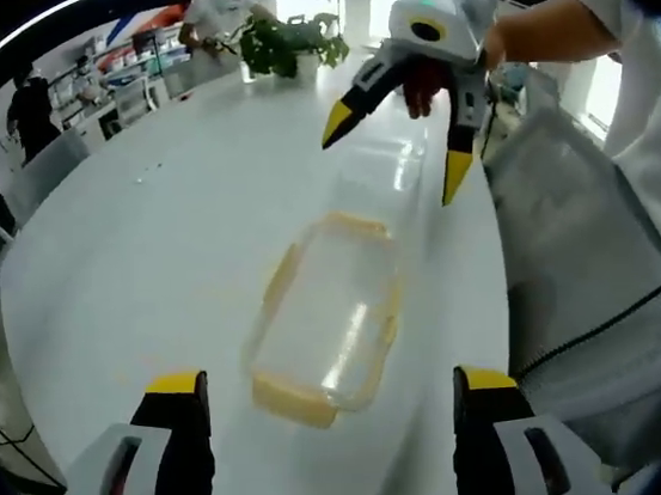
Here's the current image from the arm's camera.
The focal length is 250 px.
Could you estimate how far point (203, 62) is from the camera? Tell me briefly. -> The depth is 1.133 metres.
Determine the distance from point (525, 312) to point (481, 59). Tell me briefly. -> Straight line: 0.260 metres.
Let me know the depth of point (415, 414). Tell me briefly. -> Somewhere near 0.155 metres.
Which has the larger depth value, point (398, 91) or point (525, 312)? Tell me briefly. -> Point (398, 91) sits farther back.
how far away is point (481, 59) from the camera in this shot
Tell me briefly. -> I'd estimate 0.150 metres.
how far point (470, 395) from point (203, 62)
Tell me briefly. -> Straight line: 1.829 metres.
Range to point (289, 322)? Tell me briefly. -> 0.208 metres, roughly.
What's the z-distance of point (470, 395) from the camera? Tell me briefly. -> Close to 0.074 metres.
